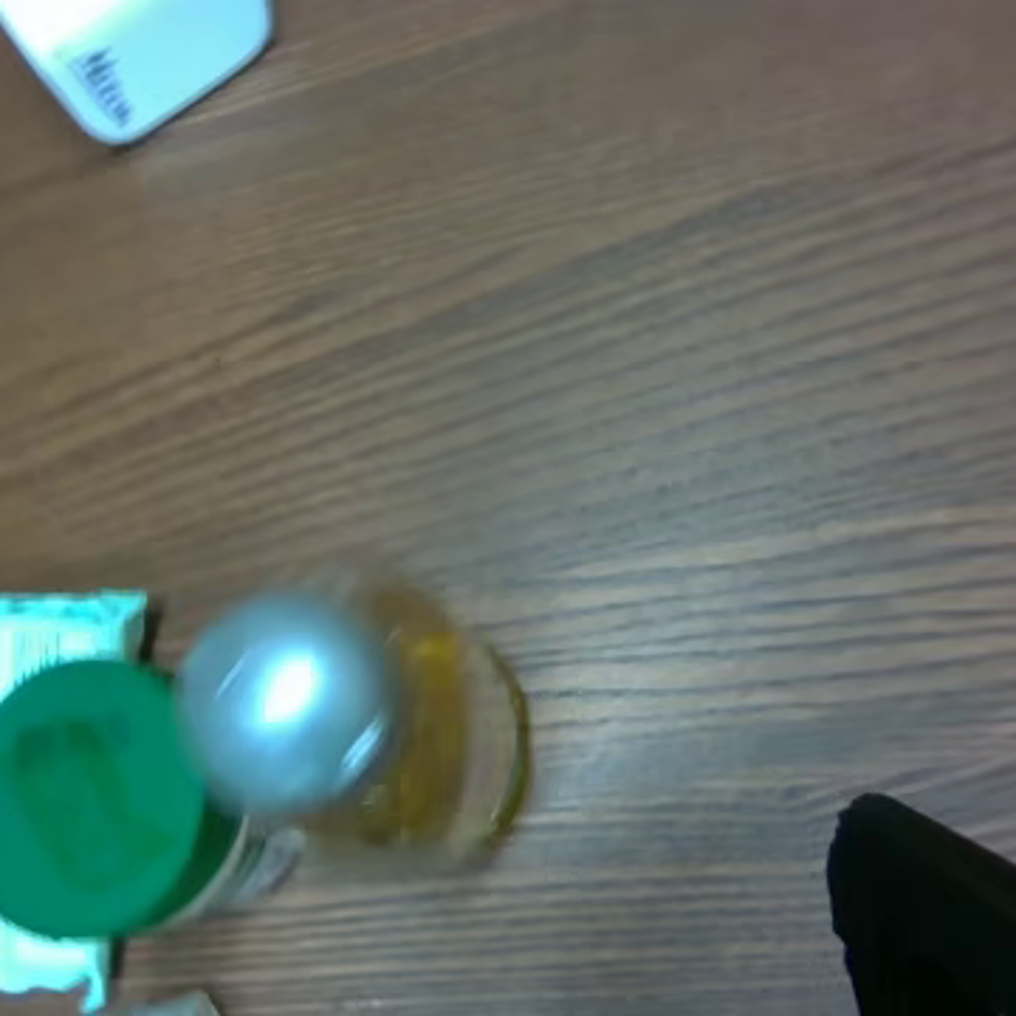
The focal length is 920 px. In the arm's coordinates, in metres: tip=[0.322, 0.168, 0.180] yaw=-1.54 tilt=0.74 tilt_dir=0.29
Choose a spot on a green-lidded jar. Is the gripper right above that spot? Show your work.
Green-lidded jar: pixel (103, 848)
Going straight down, the gripper lands at: (539, 793)
Gap right in the picture ≈ -0.093 m
Gap up in the picture ≈ -0.011 m
Picture right, in the arm's axes = (cos(yaw), sin(yaw)) = (cos(-1.54), sin(-1.54)) = (0.031, -1.000)
Picture up, in the arm's axes = (-sin(yaw), cos(yaw)) = (1.000, 0.031)
Move = gap right · picture right + gap up · picture up = -0.093 · (0.031, -1.000) + (-0.011) · (1.000, 0.031) = (-0.014, 0.093) m
New position = tip + move = (0.322, 0.168) + (-0.014, 0.093) = (0.308, 0.261) m
Distance to move = √((-0.014)² + 0.093²) = 0.094 m
Lined up (within 0.02 m)? 0.094 ≥ 0.02, so no
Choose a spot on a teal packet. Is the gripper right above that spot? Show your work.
Teal packet: pixel (1, 636)
Going straight down, the gripper lands at: (539, 793)
Gap right in the picture ≈ -0.168 m
Gap up in the picture ≈ 0.047 m
Picture right, in the arm's axes = (cos(yaw), sin(yaw)) = (cos(-1.54), sin(-1.54)) = (0.031, -1.000)
Picture up, in the arm's axes = (-sin(yaw), cos(yaw)) = (1.000, 0.031)
Move = gap right · picture right + gap up · picture up = -0.168 · (0.031, -1.000) + 0.047 · (1.000, 0.031) = (0.042, 0.169) m
New position = tip + move = (0.322, 0.168) + (0.042, 0.169) = (0.364, 0.337) m
Distance to move = √(0.042² + 0.169²) = 0.174 m
Lined up (within 0.02 m)? 0.174 ≥ 0.02, so no
